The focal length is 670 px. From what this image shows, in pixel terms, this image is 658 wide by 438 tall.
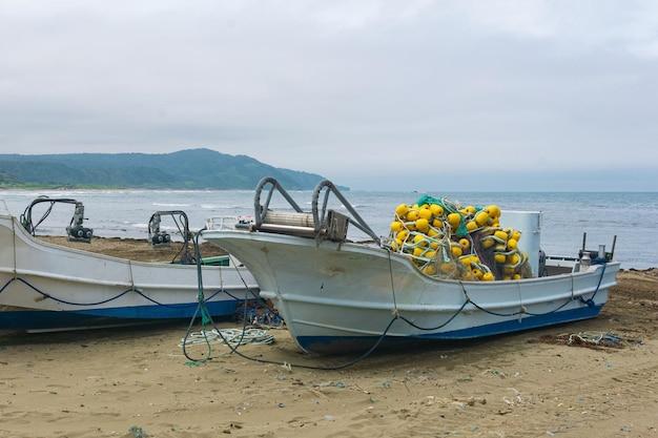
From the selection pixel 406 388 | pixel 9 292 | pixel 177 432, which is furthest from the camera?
pixel 9 292

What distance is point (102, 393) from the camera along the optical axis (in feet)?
22.4

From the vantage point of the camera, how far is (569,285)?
1040cm

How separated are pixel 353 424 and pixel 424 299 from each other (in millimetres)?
2482

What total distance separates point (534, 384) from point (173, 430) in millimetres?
3926

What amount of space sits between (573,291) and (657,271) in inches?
472

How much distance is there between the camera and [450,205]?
971cm

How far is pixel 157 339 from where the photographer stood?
9797 mm

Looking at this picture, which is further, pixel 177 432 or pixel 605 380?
pixel 605 380

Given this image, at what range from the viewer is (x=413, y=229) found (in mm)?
9188

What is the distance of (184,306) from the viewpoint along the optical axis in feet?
34.7

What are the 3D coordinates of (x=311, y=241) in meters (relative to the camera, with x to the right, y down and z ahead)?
(-0.18, 0.23, 6.90)

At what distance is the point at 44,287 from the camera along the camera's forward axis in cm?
898

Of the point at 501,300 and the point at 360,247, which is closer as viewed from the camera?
the point at 360,247

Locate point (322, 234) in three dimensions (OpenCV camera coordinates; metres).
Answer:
(-0.07, 0.16, 6.81)

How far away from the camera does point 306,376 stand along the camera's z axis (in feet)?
24.6

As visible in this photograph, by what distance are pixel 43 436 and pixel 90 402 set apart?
3.50 feet

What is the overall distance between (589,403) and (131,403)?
14.7 ft

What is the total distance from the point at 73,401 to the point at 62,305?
301 cm

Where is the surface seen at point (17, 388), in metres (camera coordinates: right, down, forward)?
(-3.26, 1.77, 7.00)

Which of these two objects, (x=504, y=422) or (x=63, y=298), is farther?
(x=63, y=298)

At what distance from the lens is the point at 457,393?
6.84m

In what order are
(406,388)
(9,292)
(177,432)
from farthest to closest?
(9,292) > (406,388) > (177,432)
